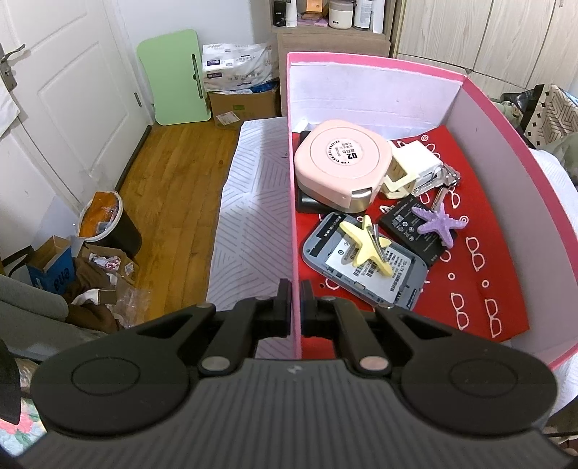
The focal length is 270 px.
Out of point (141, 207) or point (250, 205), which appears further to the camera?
point (141, 207)

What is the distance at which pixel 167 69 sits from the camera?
121.7 centimetres

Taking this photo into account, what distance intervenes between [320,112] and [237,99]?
1.130m

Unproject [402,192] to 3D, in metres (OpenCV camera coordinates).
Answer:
(0.107, -0.030, 0.247)

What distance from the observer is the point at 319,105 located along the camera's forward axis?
27.8 cm

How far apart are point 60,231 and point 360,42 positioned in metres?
1.438

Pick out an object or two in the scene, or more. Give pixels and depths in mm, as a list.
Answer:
- pink rounded case [340,162]: 208 mm
- white patterned cover [249,217]: 248 mm
- purple starfish [439,222]: 218 mm
- cream charger [412,162]: 251 mm
- black battery [408,224]: 232 mm
- yellow starfish clip [365,245]: 198 mm

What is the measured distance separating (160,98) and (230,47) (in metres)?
0.596

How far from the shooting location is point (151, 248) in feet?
3.434

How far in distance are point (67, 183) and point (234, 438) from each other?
4.124ft

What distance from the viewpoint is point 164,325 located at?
7.3 cm

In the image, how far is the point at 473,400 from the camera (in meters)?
0.040

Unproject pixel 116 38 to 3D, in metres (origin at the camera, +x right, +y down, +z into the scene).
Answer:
(-0.951, -1.001, 0.958)

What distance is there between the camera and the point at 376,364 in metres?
0.058

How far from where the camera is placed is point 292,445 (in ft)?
0.119

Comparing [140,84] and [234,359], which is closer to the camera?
[234,359]

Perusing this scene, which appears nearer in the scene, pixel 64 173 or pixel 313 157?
pixel 313 157

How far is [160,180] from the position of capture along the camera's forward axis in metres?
1.252
